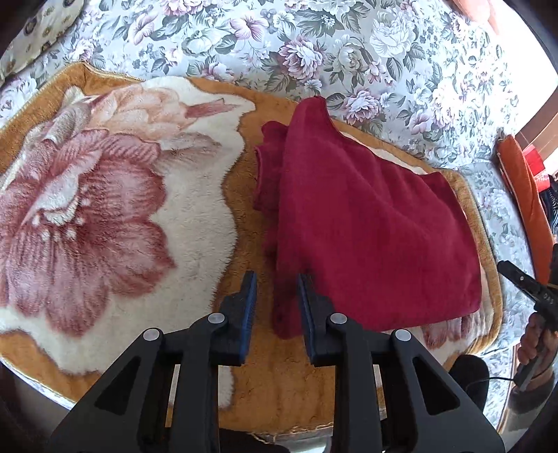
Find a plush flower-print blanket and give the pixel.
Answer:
(104,209)

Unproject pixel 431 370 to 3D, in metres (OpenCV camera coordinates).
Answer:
(0.052, 0.048, 0.045)

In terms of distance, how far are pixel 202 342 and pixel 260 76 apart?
0.39m

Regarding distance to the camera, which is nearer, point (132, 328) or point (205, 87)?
point (132, 328)

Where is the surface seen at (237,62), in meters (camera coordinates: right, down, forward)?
(-0.067, -0.286, 0.285)

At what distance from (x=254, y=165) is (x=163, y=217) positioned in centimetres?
11.6

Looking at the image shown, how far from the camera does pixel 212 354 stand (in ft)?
0.21

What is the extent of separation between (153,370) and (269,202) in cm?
16.2

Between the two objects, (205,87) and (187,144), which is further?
(205,87)

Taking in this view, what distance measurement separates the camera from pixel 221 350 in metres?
0.07

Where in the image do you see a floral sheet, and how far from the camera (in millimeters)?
(314,45), 269 millimeters

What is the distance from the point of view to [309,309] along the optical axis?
3.45 inches

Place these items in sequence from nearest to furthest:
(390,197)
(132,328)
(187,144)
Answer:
(132,328), (187,144), (390,197)

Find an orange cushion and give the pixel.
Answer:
(523,187)

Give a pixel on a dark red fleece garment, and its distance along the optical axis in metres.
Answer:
(366, 216), 0.185 metres

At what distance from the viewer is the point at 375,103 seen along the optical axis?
34.6 centimetres

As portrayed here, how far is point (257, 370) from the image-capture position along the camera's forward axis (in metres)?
0.14

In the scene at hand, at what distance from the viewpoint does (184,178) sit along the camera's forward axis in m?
0.19

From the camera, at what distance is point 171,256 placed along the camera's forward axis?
0.15 metres

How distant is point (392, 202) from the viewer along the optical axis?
0.24 meters

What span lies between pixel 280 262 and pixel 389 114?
414 mm
